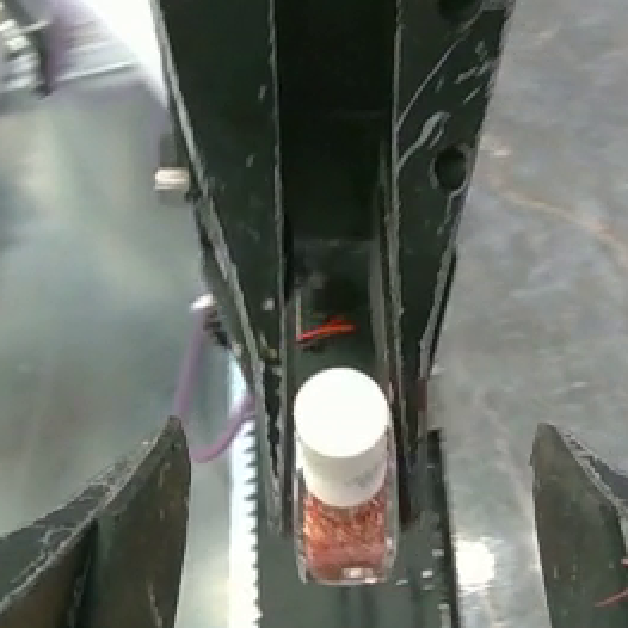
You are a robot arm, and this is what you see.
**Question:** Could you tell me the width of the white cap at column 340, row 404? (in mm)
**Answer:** 15 mm

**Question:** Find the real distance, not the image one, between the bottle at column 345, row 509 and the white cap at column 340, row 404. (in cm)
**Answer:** 3.0 cm

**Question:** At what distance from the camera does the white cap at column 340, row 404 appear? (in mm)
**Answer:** 157 mm

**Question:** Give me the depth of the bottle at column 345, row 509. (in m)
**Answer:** 0.178 m

